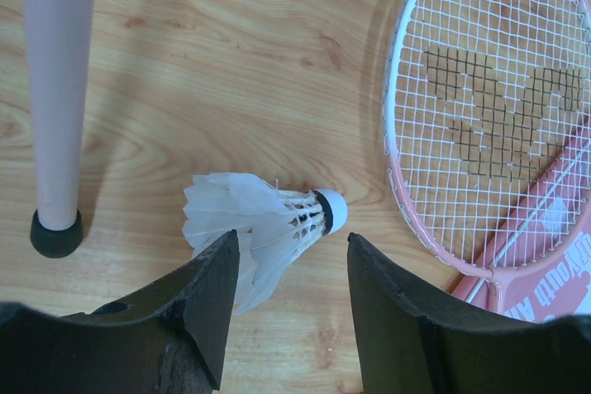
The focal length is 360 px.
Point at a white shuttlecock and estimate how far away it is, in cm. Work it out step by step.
Pixel: (281, 220)
Edges: (209, 174), (293, 259)
Size in the image = sqrt((293 - 209)^2 + (259 - 174)^2) = 120 px
Actual size: about 5.5 cm
Distance from the camera = focal length * actual size / size in the image = 360 * 5.5 / 120 = 16.5 cm
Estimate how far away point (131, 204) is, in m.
0.18
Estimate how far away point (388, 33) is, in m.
0.24
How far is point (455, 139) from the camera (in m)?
0.23
